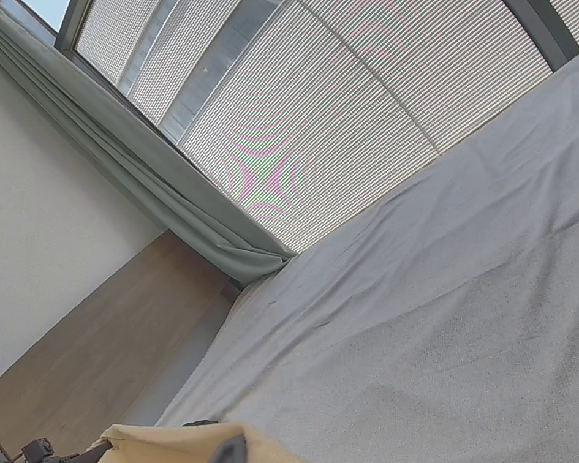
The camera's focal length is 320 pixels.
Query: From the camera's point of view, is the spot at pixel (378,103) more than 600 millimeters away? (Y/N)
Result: Y
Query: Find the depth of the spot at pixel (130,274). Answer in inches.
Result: 47.4 inches
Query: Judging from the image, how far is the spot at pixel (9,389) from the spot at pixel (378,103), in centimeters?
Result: 156.7 centimeters
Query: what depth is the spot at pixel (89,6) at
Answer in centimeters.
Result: 123.9 centimeters
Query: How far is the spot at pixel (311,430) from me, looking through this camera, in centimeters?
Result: 42.3 centimeters
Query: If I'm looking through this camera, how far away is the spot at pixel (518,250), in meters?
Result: 0.415 meters
